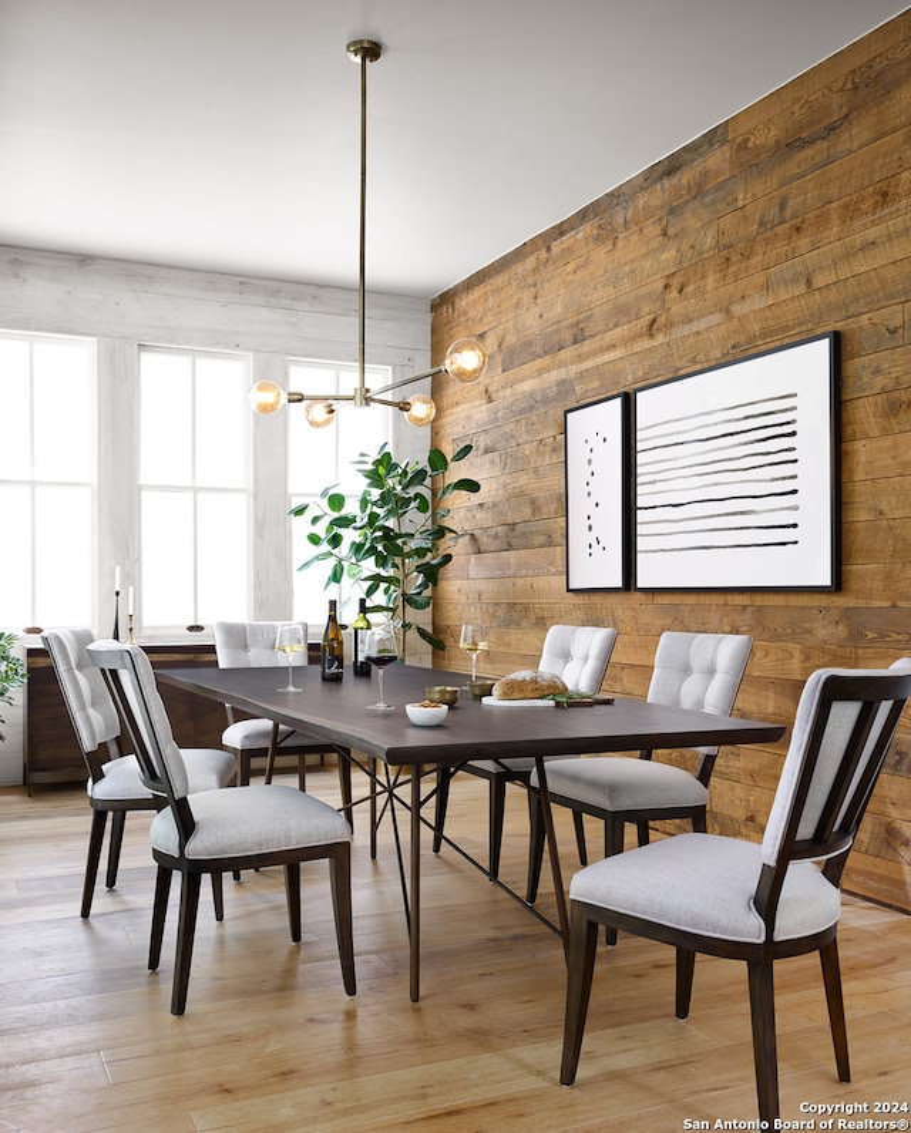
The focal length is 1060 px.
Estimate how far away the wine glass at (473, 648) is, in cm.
333.0
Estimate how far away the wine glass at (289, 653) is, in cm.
374.0
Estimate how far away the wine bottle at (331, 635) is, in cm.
397.9
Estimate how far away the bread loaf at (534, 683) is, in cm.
305.9
